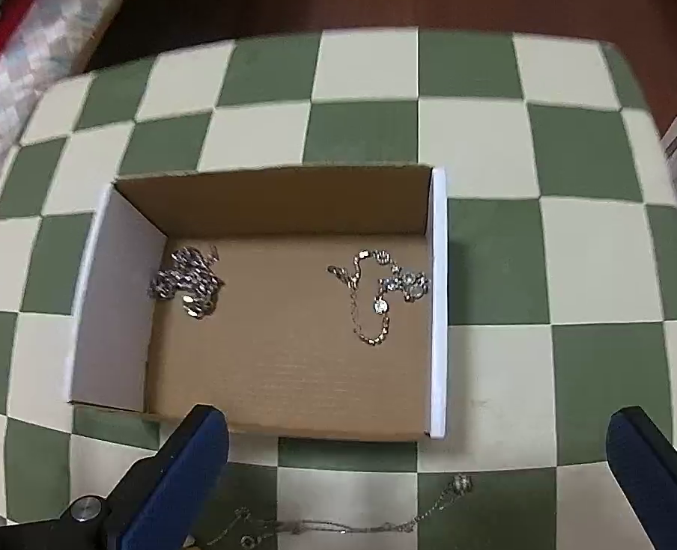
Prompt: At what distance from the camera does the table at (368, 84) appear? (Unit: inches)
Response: ~12.3 inches

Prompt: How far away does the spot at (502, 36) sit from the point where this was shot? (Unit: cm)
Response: ~31.4 centimeters

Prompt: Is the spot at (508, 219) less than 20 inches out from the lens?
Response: yes

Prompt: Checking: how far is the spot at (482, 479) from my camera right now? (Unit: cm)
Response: ~21.8 centimeters

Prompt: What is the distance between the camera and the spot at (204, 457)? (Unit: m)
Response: ~0.098 meters

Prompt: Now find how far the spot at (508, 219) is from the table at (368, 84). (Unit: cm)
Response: ~14.2 centimeters

